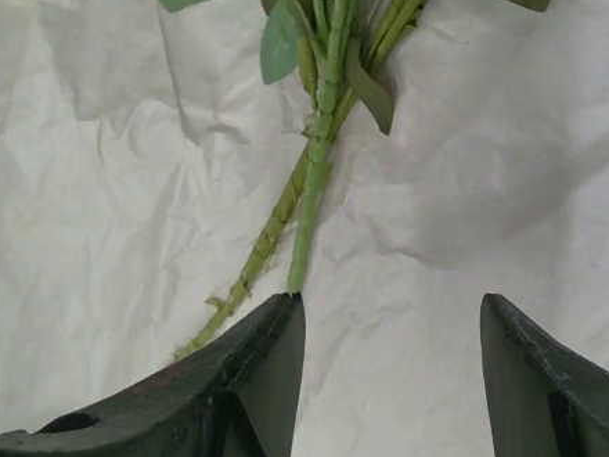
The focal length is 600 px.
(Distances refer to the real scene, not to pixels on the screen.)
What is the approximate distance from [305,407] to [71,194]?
134 millimetres

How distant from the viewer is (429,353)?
218 millimetres

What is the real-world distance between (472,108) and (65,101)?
166mm

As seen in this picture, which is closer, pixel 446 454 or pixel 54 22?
pixel 446 454

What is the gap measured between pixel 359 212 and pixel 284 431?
0.350 ft

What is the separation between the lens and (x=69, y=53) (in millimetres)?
256

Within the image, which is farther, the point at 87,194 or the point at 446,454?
the point at 87,194

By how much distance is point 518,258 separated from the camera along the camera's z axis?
195 mm

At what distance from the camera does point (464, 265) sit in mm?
205

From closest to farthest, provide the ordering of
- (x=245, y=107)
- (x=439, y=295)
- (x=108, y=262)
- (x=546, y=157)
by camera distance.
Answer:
1. (x=546, y=157)
2. (x=439, y=295)
3. (x=245, y=107)
4. (x=108, y=262)

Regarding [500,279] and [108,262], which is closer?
[500,279]

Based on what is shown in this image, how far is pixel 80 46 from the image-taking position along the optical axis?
253 millimetres

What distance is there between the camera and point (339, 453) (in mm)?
247

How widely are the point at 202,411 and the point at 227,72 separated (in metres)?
0.17

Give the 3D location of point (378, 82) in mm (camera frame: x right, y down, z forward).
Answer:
(26, -50, 204)

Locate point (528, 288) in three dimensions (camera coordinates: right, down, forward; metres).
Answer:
(0.077, 0.021, 0.196)

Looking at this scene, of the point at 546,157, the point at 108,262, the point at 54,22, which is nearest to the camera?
the point at 546,157

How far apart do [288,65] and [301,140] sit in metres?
0.03

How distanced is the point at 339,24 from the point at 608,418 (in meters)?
0.16

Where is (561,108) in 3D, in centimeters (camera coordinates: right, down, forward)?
(8.1, -3.8, 17.9)

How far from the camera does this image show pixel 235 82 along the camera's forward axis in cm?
23.2

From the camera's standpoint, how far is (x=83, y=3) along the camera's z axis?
0.813 ft

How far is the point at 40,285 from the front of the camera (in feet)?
0.99
